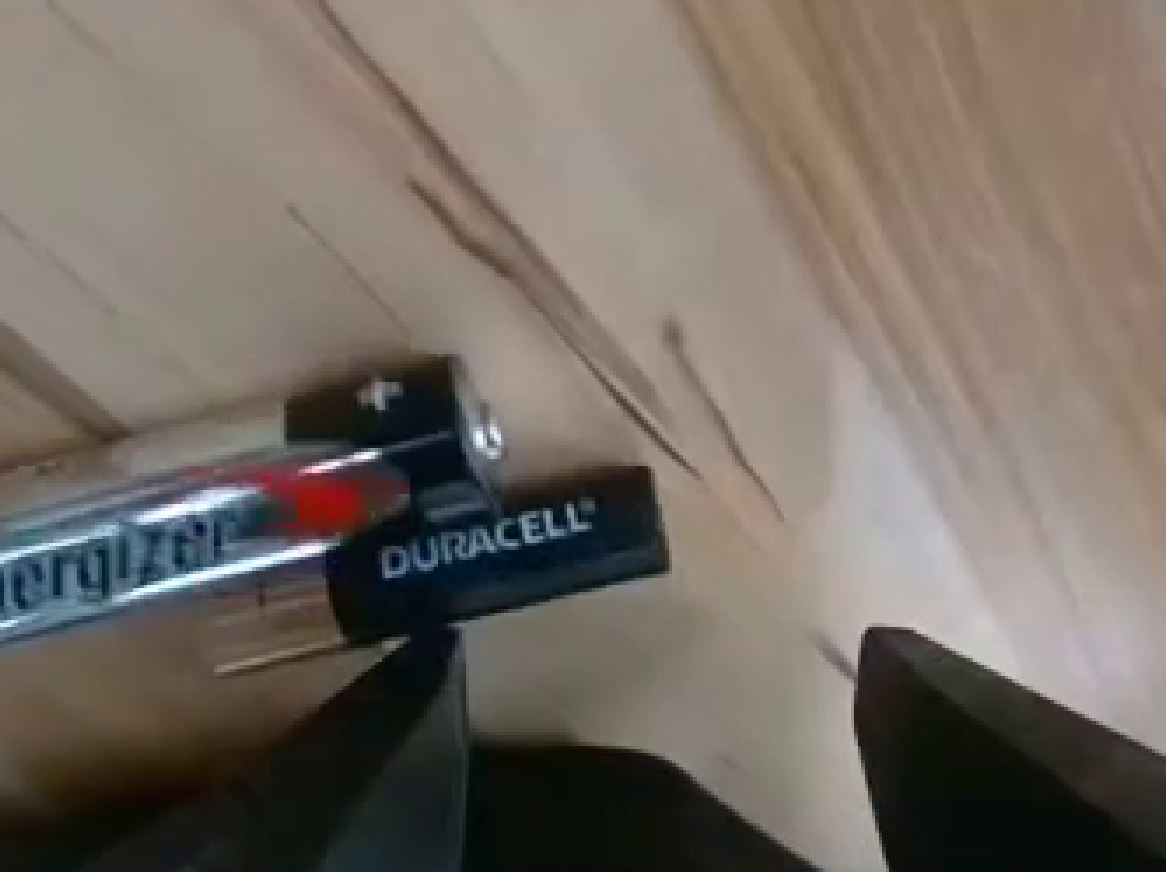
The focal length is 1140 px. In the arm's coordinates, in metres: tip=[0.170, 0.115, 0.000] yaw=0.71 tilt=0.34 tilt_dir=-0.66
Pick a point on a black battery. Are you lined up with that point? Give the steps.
Black battery: at (495, 537)
Spot straight below the gripper: (663, 567)
Error right in the picture ≈ -0.018 m
Error up in the picture ≈ 0.013 m
Picture right, in the arm's axes = (cos(yaw), sin(yaw)) = (cos(0.71), sin(0.71)) = (0.758, 0.652)
Picture up, in the arm's axes = (-sin(yaw), cos(yaw)) = (-0.652, 0.758)
Move = error right * picture right + error up * picture up = -0.018 * (0.758, 0.652) + 0.013 * (-0.652, 0.758) = (-0.022, -0.002) m
Goal = tip + move = (0.170, 0.115) + (-0.022, -0.002) = (0.148, 0.113) m
Length of the move = sqrt((-0.022)^2 + (-0.002)^2) = 0.022 m
Lined up (within 0.02 m)? 0.022 >= 0.02, so no
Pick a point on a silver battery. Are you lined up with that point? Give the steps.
Silver battery: at (187, 551)
Spot straight below the gripper: (663, 567)
Error right in the picture ≈ -0.044 m
Error up in the picture ≈ 0.016 m
Picture right, in the arm's axes = (cos(yaw), sin(yaw)) = (cos(0.71), sin(0.71)) = (0.758, 0.652)
Picture up, in the arm's axes = (-sin(yaw), cos(yaw)) = (-0.652, 0.758)
Move = error right * picture right + error up * picture up = -0.044 * (0.758, 0.652) + 0.016 * (-0.652, 0.758) = (-0.044, -0.017) m
Goal = tip + move = (0.170, 0.115) + (-0.044, -0.017) = (0.126, 0.098) m
Length of the move = sqrt((-0.044)^2 + (-0.017)^2) = 0.047 m
Lined up (within 0.02 m)? 0.047 >= 0.02, so no
